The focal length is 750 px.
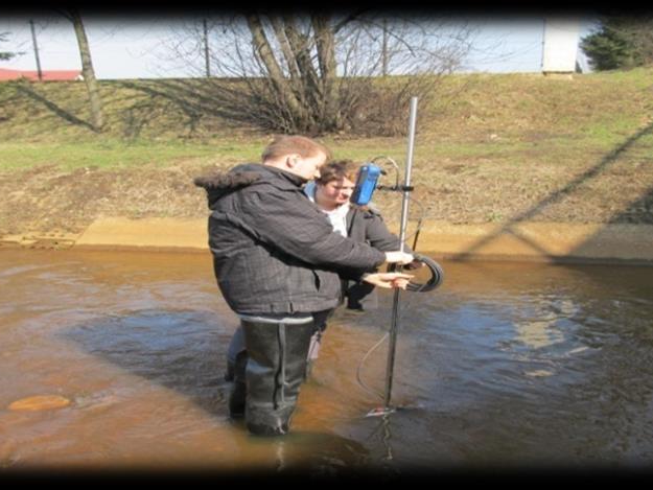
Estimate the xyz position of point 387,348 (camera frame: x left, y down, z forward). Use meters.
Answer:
(-0.51, 0.87, 6.27)

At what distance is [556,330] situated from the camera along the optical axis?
657 centimetres

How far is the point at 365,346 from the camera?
6359 mm

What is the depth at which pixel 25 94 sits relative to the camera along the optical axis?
24.0 meters

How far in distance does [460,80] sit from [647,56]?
514 inches

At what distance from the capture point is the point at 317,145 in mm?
4093

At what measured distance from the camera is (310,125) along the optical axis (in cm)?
1802

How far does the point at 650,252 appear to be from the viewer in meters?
8.98

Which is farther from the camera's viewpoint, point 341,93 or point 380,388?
point 341,93

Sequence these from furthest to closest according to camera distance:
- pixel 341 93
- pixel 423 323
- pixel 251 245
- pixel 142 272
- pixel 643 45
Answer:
pixel 643 45
pixel 341 93
pixel 142 272
pixel 423 323
pixel 251 245

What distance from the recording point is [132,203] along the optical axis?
1177 centimetres

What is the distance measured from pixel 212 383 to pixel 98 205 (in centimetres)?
702

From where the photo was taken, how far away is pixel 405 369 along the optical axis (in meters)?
5.71

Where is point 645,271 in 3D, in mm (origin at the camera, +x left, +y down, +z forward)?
(-3770, 309, 8653)

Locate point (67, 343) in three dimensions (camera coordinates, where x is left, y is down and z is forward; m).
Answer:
(2.19, 0.83, 6.44)

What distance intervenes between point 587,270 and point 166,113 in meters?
14.9

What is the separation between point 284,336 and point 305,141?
1070 millimetres

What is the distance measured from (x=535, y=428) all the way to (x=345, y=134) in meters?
13.8

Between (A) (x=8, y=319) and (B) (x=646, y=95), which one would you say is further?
(B) (x=646, y=95)

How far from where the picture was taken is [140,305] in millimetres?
7653

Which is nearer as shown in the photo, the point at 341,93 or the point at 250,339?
the point at 250,339

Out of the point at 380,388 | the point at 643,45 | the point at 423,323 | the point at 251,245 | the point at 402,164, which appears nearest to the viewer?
the point at 251,245

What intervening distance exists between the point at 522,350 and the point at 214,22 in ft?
45.6
